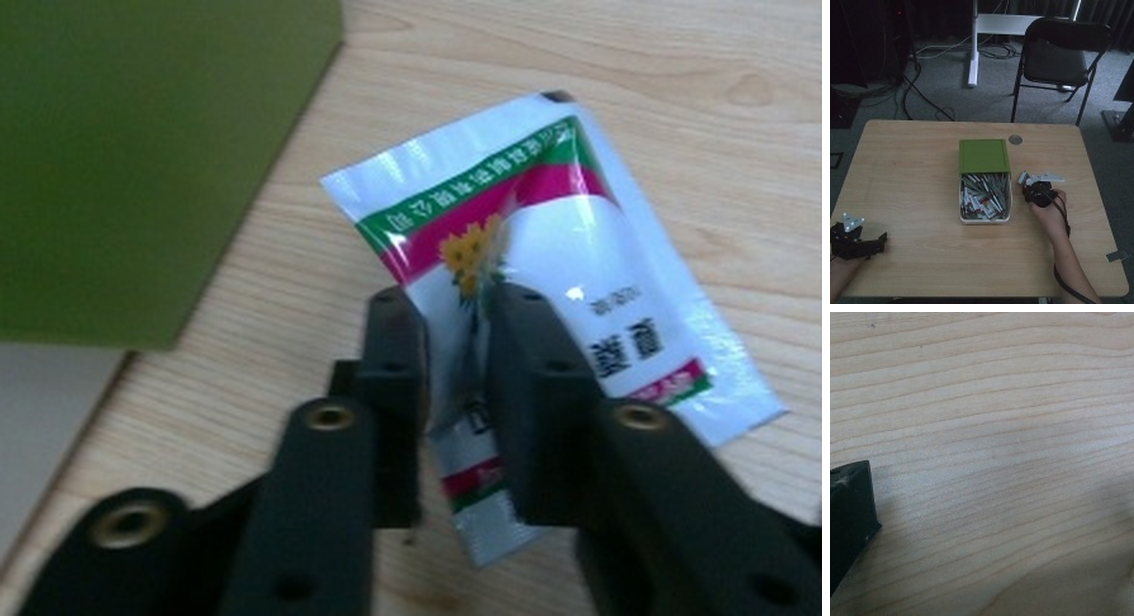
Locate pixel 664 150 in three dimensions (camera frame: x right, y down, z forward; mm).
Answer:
(68, -43, 152)

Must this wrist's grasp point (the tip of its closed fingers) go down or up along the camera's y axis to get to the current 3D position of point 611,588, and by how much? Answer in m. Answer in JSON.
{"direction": "down", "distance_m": 0.027}

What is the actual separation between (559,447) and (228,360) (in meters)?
0.08

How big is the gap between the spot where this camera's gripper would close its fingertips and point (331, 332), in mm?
29

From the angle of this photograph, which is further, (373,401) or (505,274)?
(505,274)

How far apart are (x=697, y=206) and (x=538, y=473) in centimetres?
10.0

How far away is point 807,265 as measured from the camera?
0.13 meters

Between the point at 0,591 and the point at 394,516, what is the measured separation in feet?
0.27

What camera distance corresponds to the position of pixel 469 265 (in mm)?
94

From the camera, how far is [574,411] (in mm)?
72

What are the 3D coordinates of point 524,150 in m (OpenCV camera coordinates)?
(0.020, -0.027, 0.096)

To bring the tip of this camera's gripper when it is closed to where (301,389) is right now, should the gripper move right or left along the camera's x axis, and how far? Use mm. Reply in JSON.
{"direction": "left", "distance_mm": 30}

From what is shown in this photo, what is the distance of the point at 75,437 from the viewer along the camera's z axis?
112 mm

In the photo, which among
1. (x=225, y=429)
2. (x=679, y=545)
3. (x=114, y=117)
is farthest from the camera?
(x=225, y=429)

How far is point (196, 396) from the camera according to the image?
0.398 feet

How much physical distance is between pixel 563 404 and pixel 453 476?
0.082 ft

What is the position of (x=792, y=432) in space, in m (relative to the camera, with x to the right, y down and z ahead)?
(0.076, 0.025, 0.112)

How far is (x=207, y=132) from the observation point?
4.78 inches

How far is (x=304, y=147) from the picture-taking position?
0.16m

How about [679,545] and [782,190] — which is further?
[782,190]

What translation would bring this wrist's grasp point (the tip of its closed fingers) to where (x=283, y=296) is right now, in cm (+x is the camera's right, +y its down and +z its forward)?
(-3.7, -0.9, 2.1)

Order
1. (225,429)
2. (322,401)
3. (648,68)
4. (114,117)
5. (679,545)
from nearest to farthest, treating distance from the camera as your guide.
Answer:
(679,545)
(322,401)
(114,117)
(225,429)
(648,68)

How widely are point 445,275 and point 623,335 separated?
3.2 cm

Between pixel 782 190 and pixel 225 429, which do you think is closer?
pixel 225 429

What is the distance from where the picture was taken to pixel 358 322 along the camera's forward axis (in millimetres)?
129

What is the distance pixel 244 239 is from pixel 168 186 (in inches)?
1.26

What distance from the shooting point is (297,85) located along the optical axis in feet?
0.52
